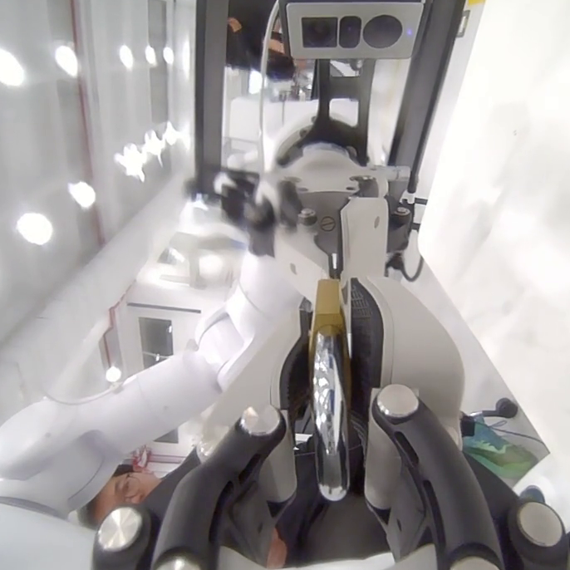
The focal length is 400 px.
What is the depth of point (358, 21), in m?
0.180
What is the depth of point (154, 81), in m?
5.012
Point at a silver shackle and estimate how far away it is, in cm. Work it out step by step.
Position in the image: (327, 403)
Edge pixels: (329, 333), (331, 500)
Span in the image = √((331 - 329)² + (500 - 333)²) = 167 px
True span ≈ 4.4 cm
Distance from the camera = focal length × true span / span in the image = 400 × 4.4 / 167 = 10.5 cm
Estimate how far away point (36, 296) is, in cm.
476.8
